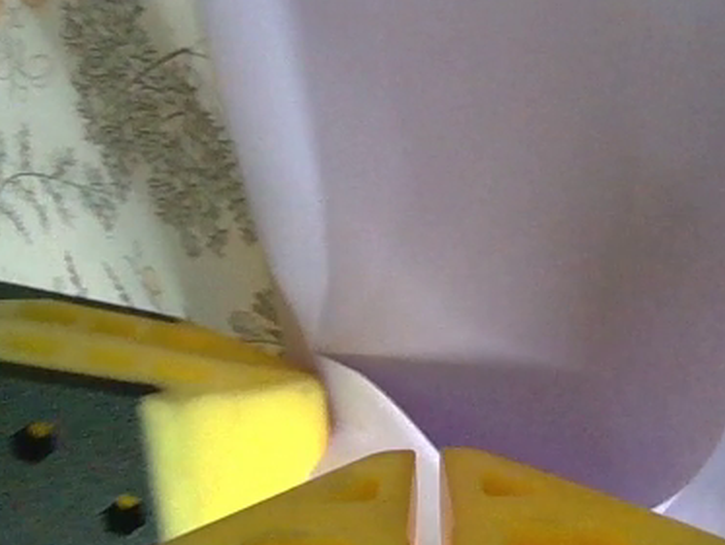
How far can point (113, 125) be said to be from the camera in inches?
7.25

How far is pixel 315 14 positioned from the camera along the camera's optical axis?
116 mm

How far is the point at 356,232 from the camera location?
12.5cm

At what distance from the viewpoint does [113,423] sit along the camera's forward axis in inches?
4.55

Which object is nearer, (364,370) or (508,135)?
(508,135)

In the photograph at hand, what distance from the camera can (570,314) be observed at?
9.7cm

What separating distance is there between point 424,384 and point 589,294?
3.8cm

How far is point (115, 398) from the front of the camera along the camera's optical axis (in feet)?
0.38

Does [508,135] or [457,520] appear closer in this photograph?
[457,520]

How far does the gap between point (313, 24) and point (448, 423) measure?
6.6 centimetres

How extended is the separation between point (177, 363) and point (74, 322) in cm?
2.7

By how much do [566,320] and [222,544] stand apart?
1.97 inches

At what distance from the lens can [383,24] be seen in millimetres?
106

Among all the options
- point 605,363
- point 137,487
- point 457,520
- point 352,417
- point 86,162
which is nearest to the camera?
point 457,520

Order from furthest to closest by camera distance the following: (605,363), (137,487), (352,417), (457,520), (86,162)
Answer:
1. (86,162)
2. (352,417)
3. (137,487)
4. (605,363)
5. (457,520)

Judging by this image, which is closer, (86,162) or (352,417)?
(352,417)

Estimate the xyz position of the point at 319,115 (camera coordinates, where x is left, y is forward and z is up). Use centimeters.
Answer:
(0.7, 12.4, 2.6)

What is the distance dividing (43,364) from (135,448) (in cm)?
2.0

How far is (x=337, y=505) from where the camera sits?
3.08 inches

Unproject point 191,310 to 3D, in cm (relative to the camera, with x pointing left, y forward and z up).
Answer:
(4.0, 18.3, -0.9)

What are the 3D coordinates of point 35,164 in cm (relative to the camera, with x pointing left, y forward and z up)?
(9.9, 23.5, 3.3)

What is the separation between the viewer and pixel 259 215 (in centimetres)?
14.7

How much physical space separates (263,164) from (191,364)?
0.123 ft
